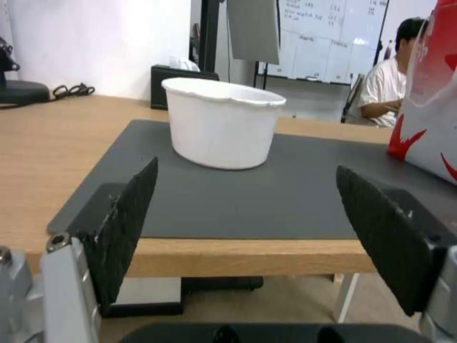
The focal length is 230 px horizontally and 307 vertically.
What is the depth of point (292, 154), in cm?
51.2
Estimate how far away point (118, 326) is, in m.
1.019
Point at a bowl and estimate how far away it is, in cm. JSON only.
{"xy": [224, 123], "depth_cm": 35.8}
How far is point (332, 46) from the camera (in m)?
2.926
